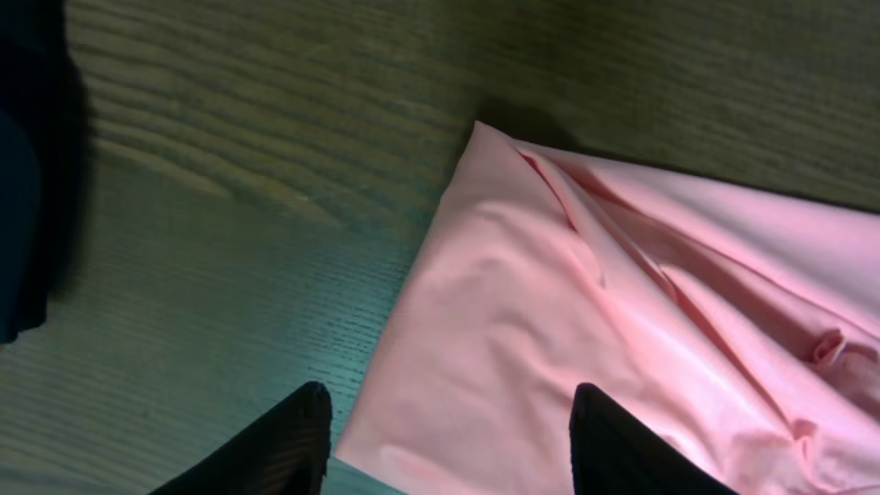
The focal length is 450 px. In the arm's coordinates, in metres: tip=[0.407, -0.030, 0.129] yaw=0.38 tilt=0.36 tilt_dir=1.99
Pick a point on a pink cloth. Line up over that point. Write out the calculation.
Pink cloth: pixel (667, 286)
Going straight down, the gripper lands at: (445, 301)
Gap right in the image ≈ 0.102 m
Gap up in the image ≈ 0.008 m
Image right, in the arm's axes = (cos(yaw), sin(yaw)) = (cos(0.38), sin(0.38)) = (0.929, 0.371)
Image up, in the arm's axes = (-sin(yaw), cos(yaw)) = (-0.371, 0.929)
Move = gap right · image right + gap up · image up = 0.102 · (0.929, 0.371) + 0.008 · (-0.371, 0.929) = (0.092, 0.045) m
New position = tip + move = (0.407, -0.030) + (0.092, 0.045) = (0.499, 0.015) m
Length of the move = √(0.092² + 0.045²) = 0.102 m
Lined up to begin with (within 0.02 m)? 0.102 ≥ 0.02, so no
